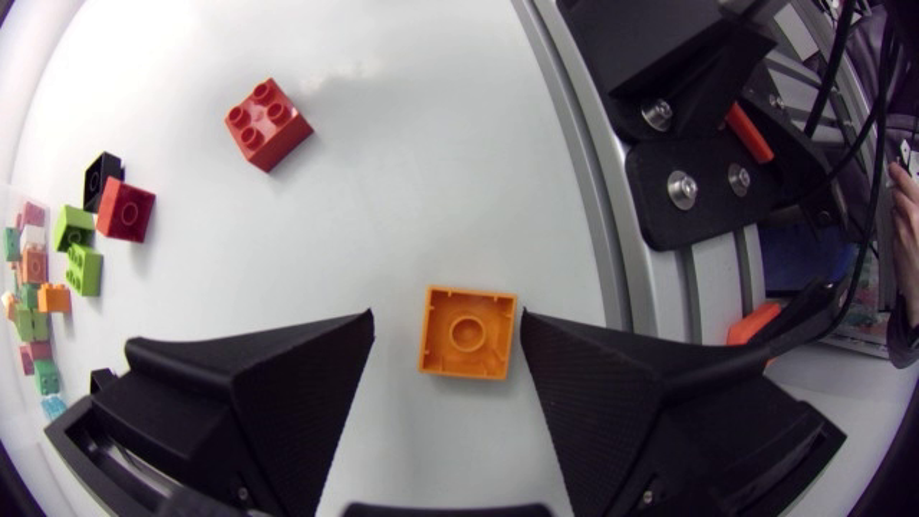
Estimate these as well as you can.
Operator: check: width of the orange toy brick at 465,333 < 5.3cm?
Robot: yes
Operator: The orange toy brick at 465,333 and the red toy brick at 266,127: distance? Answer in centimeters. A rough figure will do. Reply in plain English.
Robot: The estimated distance from the red toy brick at 266,127 to the orange toy brick at 465,333 is 12cm.
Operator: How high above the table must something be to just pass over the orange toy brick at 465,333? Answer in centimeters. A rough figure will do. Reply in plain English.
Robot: The top of the orange toy brick at 465,333 is 2cm above the table.
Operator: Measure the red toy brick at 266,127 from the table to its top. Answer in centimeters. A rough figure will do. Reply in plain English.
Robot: In this pose, the height of the red toy brick at 266,127 is 2cm.
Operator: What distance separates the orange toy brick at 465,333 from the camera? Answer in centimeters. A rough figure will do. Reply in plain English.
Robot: The orange toy brick at 465,333 has a depth from the camera of 11cm.
